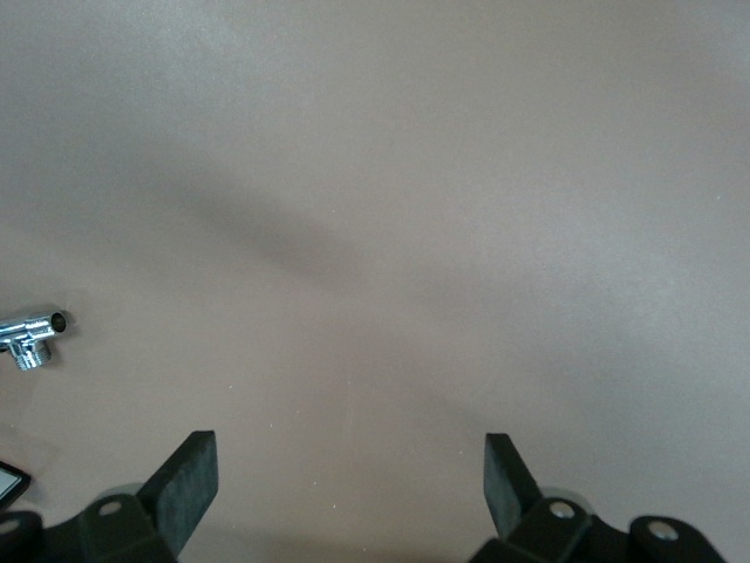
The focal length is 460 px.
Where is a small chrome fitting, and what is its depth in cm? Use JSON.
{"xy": [32, 333], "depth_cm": 30.8}
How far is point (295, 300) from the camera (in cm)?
31.9
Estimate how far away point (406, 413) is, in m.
0.339
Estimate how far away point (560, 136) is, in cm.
29.1
